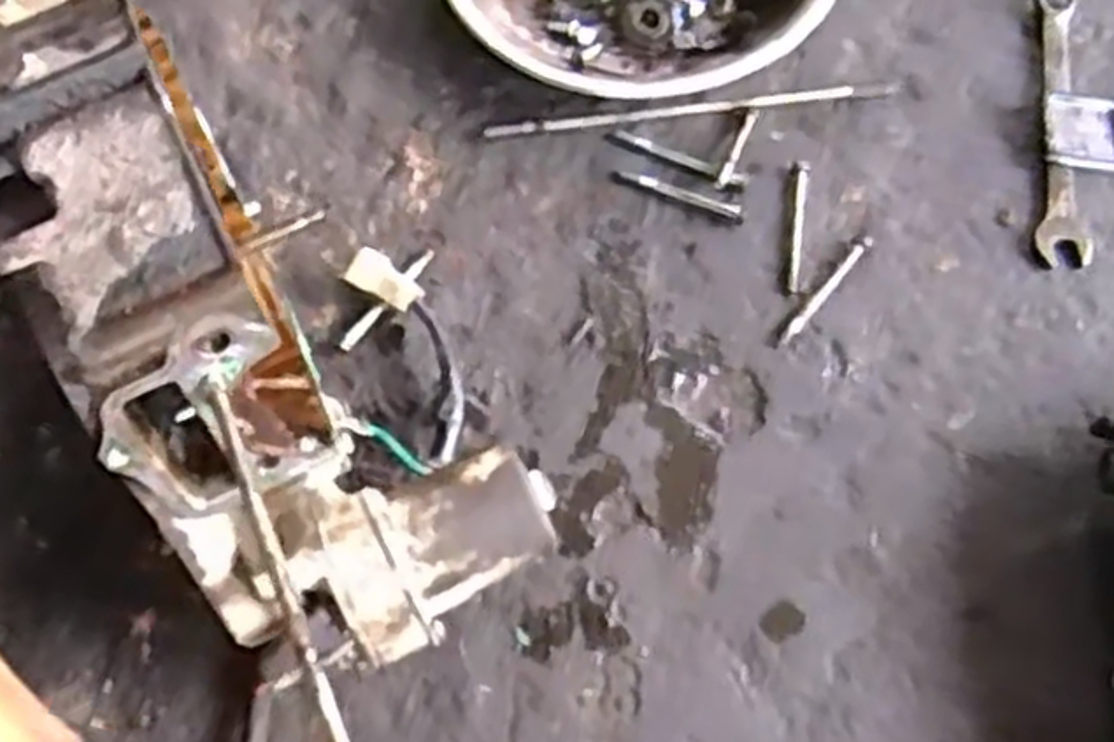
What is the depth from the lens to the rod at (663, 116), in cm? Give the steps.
Opposite edges: (479, 136), (896, 90)
Physical size across the line of sight ~ 21.1 cm
Size in pixels = sqrt((896 - 479)**2 + (136 - 90)**2) = 420 px
Focal length ~ 1150 px
Depth = focal length * physical size / size in pixels = 1150 * 21.1 / 420 = 57.8 cm
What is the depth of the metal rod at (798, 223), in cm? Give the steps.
Opposite edges: (801, 161), (790, 300)
Physical size across the line of sight ~ 6.7 cm
Size in pixels = sqrt((801 - 790)**2 + (300 - 161)**2) = 139 px
Depth = focal length * physical size / size in pixels = 1150 * 6.7 / 139 = 55.4 cm
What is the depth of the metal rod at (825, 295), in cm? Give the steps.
Opposite edges: (871, 236), (778, 346)
Physical size across the line of sight ~ 6.7 cm
Size in pixels = sqrt((871 - 778)**2 + (346 - 236)**2) = 144 px
Depth = focal length * physical size / size in pixels = 1150 * 6.7 / 144 = 53.5 cm
